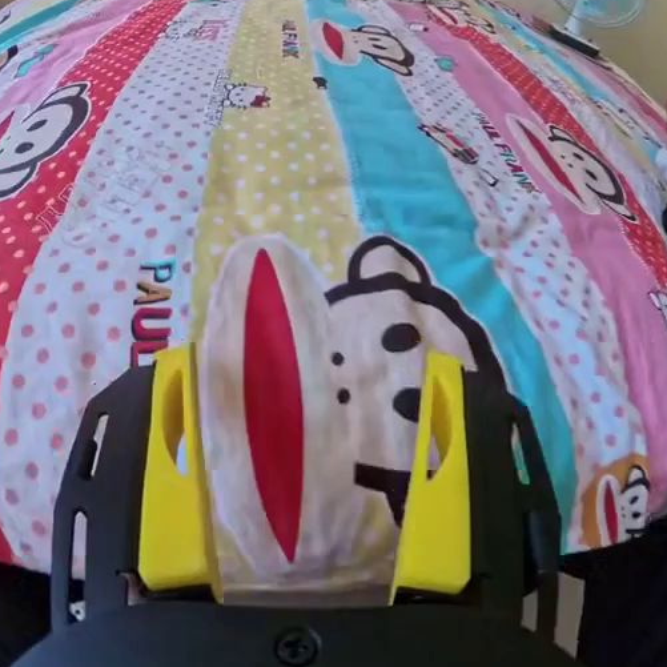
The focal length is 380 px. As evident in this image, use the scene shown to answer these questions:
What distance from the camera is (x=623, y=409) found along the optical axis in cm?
24.2

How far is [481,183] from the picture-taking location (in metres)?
0.359

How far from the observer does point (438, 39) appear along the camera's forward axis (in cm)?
63.2

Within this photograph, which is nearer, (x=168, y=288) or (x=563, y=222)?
(x=168, y=288)

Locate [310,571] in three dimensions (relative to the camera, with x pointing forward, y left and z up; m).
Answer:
(0.171, 0.011, -0.123)

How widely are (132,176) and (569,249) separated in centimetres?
40.6

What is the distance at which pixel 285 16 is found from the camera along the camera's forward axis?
21.31 inches

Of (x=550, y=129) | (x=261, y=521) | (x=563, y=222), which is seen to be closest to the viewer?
(x=261, y=521)

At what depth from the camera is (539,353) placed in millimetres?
247

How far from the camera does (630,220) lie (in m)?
0.397

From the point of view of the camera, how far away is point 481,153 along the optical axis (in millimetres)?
397

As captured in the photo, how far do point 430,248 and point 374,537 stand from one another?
20.6 centimetres

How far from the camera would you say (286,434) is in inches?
7.28

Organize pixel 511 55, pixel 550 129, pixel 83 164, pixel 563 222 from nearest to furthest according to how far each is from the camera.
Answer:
pixel 83 164
pixel 563 222
pixel 550 129
pixel 511 55

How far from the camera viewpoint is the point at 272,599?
0.167 meters

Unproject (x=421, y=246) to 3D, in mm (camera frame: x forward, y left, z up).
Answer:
(278, -67, 66)

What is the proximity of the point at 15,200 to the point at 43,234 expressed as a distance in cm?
6.9

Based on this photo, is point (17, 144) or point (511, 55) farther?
point (511, 55)

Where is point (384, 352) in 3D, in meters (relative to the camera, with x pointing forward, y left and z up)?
(0.216, -0.029, -0.011)

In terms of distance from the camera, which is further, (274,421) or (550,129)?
(550,129)

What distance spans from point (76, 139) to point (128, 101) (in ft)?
0.255

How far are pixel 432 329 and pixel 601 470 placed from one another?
164 millimetres

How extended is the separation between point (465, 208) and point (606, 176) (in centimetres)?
33.1
